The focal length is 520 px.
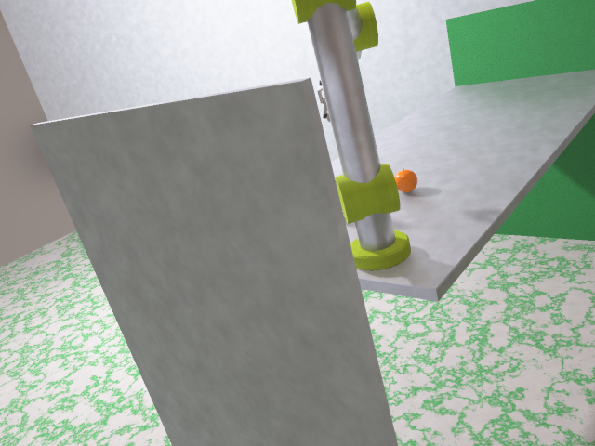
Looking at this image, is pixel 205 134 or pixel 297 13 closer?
pixel 205 134

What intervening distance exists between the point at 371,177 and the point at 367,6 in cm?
44.2

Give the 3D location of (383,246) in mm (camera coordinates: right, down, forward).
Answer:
(190, 52, 1138)

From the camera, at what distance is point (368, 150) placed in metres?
1.07

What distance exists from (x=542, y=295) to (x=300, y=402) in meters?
1.82

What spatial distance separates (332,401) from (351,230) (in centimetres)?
53.4

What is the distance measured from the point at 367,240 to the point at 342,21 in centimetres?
45.5

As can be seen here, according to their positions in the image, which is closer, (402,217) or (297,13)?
(297,13)

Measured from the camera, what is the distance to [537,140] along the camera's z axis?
1.66 m

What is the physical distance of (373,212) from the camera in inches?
43.42

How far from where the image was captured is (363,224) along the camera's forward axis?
1127 millimetres

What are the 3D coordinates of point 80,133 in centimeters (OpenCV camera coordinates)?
(-45.1, -18.7, 109.1)

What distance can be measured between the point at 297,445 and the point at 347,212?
0.50 meters

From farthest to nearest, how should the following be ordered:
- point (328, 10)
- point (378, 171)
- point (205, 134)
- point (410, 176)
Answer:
point (410, 176)
point (378, 171)
point (328, 10)
point (205, 134)

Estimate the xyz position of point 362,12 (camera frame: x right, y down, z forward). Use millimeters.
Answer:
(153, -498, 1221)

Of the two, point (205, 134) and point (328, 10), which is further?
point (328, 10)

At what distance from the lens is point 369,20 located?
1.22 m

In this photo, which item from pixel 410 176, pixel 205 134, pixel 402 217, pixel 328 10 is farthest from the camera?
pixel 410 176

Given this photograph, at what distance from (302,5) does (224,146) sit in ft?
1.19

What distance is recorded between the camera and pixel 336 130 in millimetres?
1079

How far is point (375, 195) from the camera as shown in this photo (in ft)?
3.55

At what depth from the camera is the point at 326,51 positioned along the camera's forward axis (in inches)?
40.17

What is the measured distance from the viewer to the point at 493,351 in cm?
214.8
